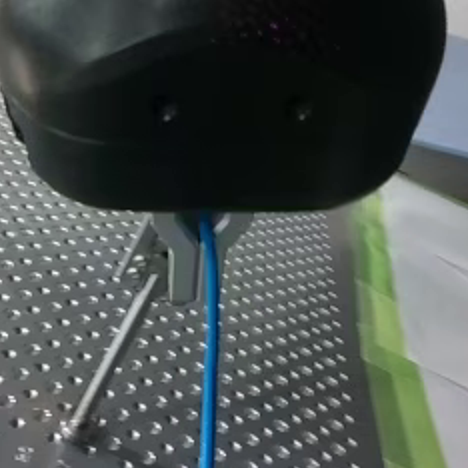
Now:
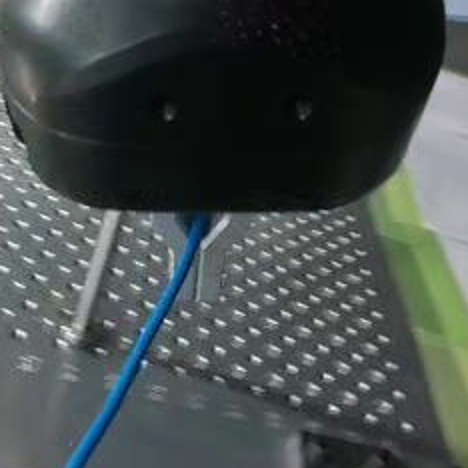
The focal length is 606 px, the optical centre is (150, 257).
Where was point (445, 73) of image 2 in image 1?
[444, 200]
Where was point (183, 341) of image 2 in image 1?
[169, 448]
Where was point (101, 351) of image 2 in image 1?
[92, 449]
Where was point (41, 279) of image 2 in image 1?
[46, 368]
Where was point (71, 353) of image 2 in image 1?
[63, 447]
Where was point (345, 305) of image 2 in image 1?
[324, 428]
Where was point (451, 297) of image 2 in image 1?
[424, 432]
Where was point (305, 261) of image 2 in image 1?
[291, 379]
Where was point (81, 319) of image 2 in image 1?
[79, 415]
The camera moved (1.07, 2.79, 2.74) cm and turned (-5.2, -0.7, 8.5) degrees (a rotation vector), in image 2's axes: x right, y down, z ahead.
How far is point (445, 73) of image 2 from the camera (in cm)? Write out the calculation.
In image 1: (444, 200)
Lens distortion: small
Corrected for the turn = (444, 200) rotated by (5.2, 0.7, -8.5) degrees = (442, 99)
Shift in y = 99 - 73 = 26 px
Pixels from centre = 99 - 257 = -158 px
Depth = (focal length * move down - pixels from centre * move ahead) / shift = (606 * 2.79 - (-158) * 2.74) / 26 = (1690.74 - (-432.92)) / 26 = 2123.66 / 26 = 81.7 cm
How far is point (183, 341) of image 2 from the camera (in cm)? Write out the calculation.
In image 1: (169, 448)
Lens distortion: small
Corrected for the turn = (169, 448) rotated by (5.2, 0.7, -8.5) degrees = (199, 384)
Shift in y = 384 - 341 = 43 px
Pixels from centre = 384 - 257 = 127 px
Depth = (focal length * move down - pixels from centre * move ahead) / shift = (606 * 2.79 - 127 * 2.74) / 43 = (1690.74 - 347.98) / 43 = 1342.76 / 43 = 31.2 cm
